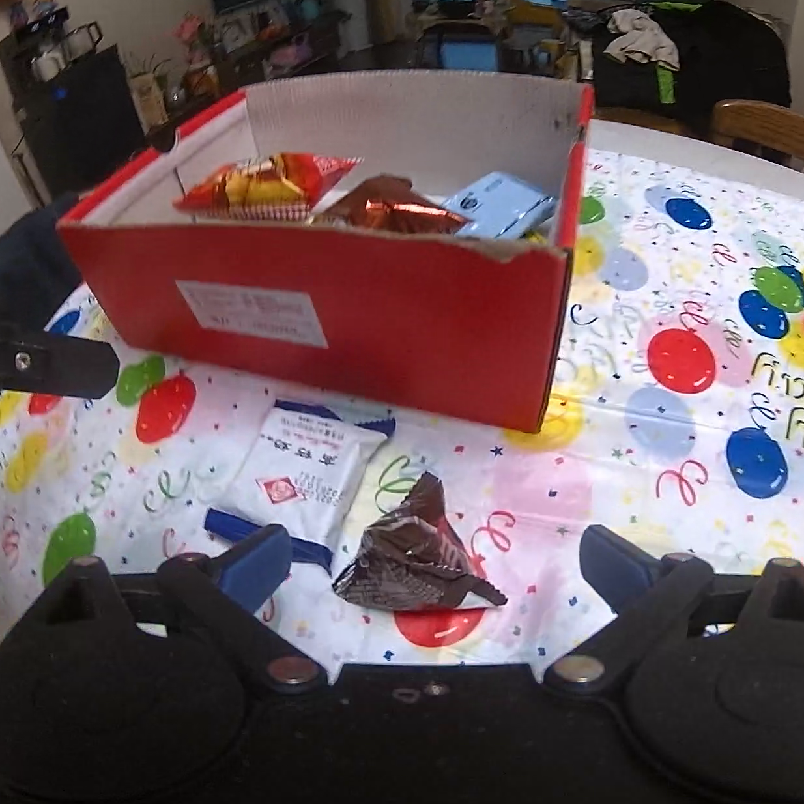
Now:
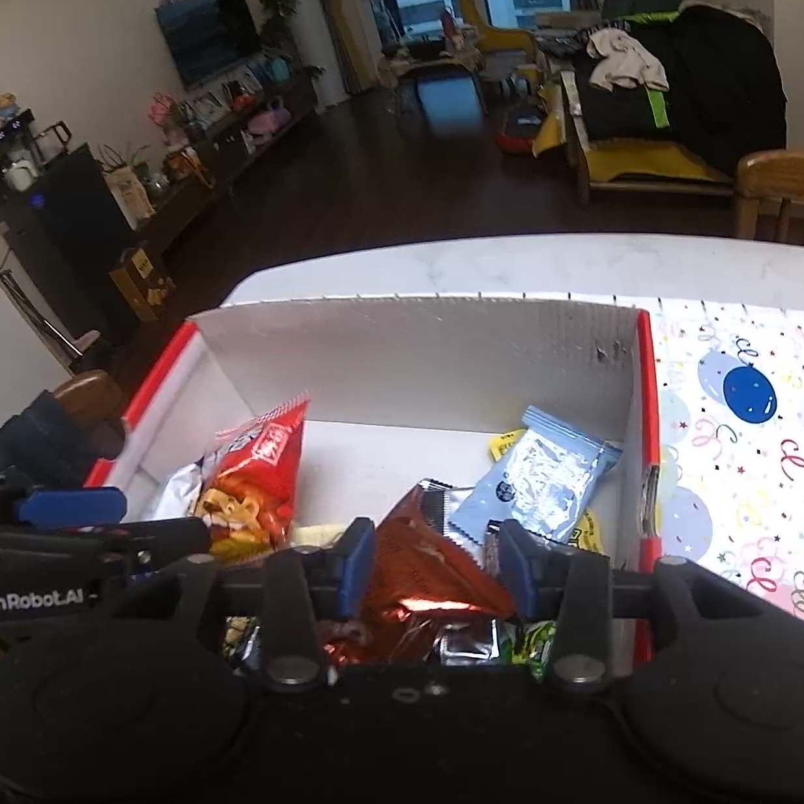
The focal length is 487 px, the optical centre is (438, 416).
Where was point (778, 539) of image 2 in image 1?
[708, 294]
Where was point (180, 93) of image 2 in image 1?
[210, 16]
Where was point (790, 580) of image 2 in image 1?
[721, 322]
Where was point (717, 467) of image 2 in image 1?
[654, 243]
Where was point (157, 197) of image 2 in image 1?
[173, 107]
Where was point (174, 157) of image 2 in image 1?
[195, 73]
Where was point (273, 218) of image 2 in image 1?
hidden
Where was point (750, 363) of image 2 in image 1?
[691, 198]
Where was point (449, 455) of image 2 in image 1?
hidden
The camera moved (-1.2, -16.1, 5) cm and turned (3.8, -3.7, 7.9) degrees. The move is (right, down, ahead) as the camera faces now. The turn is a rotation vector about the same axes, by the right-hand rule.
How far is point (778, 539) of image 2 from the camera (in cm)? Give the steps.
In image 1: (708, 294)
Lens distortion: too large to triangulate
Depth ~ 22.8 cm
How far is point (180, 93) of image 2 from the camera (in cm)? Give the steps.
In image 1: (210, 16)
Lens distortion: too large to triangulate
Depth ~ 237.2 cm
